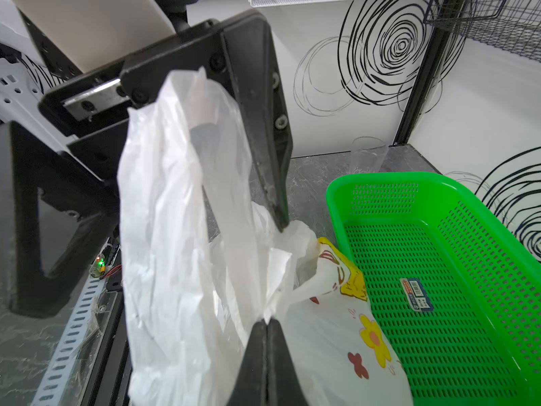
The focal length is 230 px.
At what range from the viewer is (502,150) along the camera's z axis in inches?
19.73

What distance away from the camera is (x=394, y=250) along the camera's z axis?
454 mm

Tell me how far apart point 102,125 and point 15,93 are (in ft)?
0.98

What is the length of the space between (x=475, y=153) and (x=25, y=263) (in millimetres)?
764

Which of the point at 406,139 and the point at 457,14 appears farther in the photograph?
the point at 406,139

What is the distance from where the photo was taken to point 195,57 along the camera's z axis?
0.322ft

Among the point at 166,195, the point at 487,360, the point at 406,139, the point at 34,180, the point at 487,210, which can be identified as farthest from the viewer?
the point at 406,139

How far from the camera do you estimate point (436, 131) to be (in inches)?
25.85

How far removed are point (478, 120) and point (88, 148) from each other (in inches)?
29.29

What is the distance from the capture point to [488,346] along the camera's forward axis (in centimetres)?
33.7

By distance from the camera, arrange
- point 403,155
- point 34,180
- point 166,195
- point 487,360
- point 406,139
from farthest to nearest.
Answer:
1. point 406,139
2. point 403,155
3. point 487,360
4. point 34,180
5. point 166,195

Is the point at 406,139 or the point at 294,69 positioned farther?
the point at 406,139

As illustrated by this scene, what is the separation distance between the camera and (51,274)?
0.09m

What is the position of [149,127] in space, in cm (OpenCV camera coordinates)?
(-4.2, -2.4, 7.7)

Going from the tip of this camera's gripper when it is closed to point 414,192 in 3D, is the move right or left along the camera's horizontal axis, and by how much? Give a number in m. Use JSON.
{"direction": "right", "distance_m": 0.298}

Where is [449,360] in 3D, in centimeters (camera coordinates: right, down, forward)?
(25.4, 20.9, 32.9)

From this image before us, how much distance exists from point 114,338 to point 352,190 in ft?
1.61

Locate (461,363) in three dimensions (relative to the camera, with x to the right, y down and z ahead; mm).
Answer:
(267, 209, 324)

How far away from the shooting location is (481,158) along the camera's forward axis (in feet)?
1.78

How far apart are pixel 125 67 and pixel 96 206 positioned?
0.07 m

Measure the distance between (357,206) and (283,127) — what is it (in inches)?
16.38

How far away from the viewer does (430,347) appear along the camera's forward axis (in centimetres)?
33.8

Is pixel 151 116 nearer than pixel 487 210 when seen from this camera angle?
Yes

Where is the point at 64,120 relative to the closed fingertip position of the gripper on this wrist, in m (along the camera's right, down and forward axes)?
(-0.107, -0.091, 0.021)

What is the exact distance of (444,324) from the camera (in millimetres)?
360

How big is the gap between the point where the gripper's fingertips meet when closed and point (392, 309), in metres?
0.36

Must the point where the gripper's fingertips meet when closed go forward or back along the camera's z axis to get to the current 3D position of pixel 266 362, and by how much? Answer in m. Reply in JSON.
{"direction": "back", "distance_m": 0.024}
